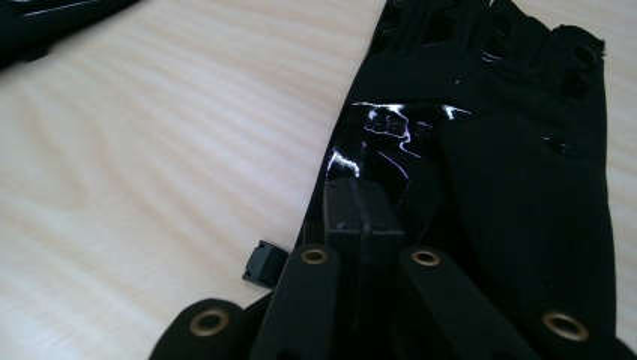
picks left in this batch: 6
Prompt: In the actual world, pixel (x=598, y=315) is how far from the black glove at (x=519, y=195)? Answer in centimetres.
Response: 3.5

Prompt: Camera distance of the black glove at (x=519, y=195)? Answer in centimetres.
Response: 9.4

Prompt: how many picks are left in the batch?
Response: There are 6 picks left in the batch.

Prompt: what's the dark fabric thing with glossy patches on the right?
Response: a black glove

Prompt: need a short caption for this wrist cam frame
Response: Gripper over a black glove on a wooden table

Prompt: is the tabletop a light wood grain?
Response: yes, pale wood grain

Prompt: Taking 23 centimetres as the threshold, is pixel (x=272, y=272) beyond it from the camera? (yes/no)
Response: No

